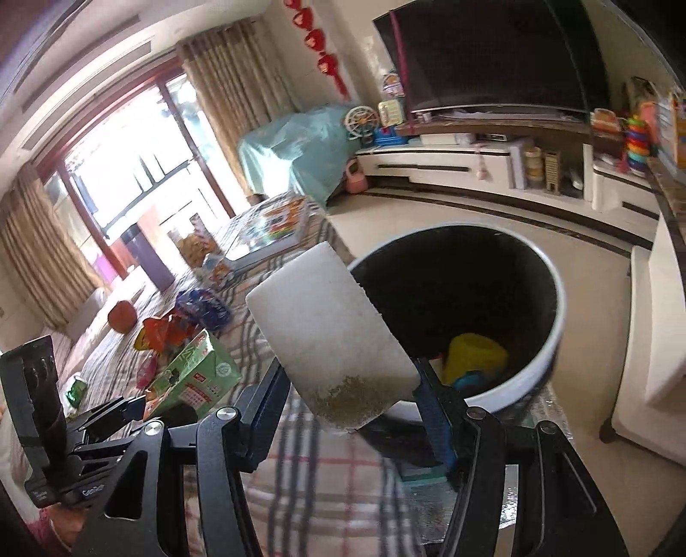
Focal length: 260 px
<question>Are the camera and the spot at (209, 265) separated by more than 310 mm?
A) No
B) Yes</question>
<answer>B</answer>
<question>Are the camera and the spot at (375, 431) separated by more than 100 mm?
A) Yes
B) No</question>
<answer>A</answer>
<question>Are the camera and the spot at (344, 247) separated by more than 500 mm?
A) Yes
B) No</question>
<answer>B</answer>
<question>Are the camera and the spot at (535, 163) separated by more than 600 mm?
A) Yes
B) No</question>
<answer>A</answer>
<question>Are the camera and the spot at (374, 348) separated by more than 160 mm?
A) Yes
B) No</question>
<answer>B</answer>
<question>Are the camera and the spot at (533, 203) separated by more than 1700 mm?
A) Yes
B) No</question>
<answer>B</answer>
